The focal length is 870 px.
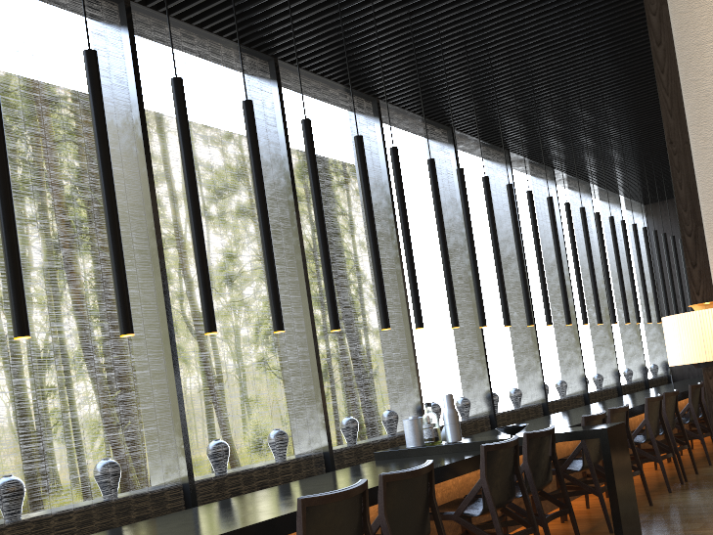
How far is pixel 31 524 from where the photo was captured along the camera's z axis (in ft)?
15.0

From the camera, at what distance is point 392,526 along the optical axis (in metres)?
3.77

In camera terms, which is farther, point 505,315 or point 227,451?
point 505,315

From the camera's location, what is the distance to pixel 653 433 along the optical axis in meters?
7.14

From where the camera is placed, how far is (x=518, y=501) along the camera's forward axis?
6.53 metres

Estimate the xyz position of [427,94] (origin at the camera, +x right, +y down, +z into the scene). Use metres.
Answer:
(0.69, -1.65, 8.47)

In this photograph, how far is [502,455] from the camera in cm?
468

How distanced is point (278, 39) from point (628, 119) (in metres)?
5.00

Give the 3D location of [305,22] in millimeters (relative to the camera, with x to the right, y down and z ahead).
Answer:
(-363, -1772, 6572)

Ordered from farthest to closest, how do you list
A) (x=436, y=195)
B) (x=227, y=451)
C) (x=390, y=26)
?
(x=390, y=26) → (x=436, y=195) → (x=227, y=451)

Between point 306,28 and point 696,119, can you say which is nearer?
point 696,119

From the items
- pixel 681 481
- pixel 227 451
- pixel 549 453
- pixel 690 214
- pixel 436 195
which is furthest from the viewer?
pixel 681 481

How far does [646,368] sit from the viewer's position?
14112 mm

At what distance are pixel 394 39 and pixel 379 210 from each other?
1.65 m

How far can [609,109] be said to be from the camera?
9654 mm

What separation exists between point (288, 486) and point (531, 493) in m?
1.48

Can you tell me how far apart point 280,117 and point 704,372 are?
4.27m

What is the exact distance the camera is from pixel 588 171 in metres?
12.5

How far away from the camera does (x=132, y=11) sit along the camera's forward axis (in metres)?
6.03

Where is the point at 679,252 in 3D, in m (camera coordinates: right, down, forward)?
(5.81, -0.27, 15.41)

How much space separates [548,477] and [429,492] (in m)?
1.51

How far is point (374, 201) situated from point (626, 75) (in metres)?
2.87
